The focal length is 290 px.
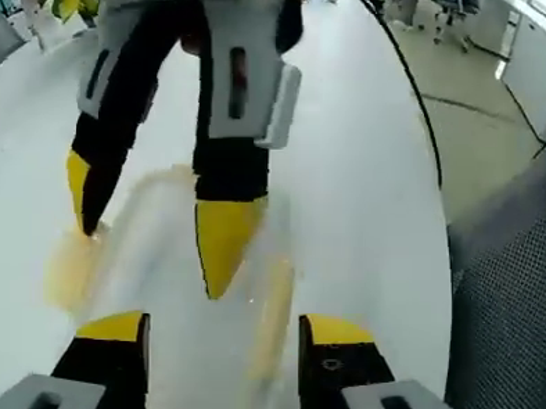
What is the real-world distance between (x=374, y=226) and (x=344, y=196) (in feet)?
0.137

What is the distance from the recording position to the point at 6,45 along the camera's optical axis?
4.130ft

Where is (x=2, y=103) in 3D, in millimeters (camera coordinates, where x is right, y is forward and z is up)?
(-595, 414, 216)

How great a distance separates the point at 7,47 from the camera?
1274mm

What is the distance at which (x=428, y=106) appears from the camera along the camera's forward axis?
171.8 cm

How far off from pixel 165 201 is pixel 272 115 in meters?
0.202

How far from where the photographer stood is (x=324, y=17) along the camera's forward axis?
55.8cm

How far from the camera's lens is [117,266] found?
0.746 feet

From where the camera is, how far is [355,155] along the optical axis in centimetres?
30.5

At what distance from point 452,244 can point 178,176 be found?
286 millimetres

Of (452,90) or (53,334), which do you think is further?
(452,90)

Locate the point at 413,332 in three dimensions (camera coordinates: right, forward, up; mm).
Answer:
(115, 200, -102)

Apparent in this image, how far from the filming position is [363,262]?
0.235 meters

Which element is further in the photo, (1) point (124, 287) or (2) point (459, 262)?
(2) point (459, 262)

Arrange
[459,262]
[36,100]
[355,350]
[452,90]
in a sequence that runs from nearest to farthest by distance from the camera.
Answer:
[355,350]
[459,262]
[36,100]
[452,90]

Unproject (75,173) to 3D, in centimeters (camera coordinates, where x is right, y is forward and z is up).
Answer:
(-9.9, 12.4, 1.4)

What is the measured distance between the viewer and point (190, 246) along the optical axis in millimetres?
242

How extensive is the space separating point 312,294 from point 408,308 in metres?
0.082

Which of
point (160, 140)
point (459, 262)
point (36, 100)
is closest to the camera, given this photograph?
point (459, 262)

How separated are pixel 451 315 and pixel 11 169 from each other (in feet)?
1.803

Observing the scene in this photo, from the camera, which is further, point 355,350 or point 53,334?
point 53,334

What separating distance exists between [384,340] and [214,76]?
21.1cm

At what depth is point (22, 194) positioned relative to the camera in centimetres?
27.0
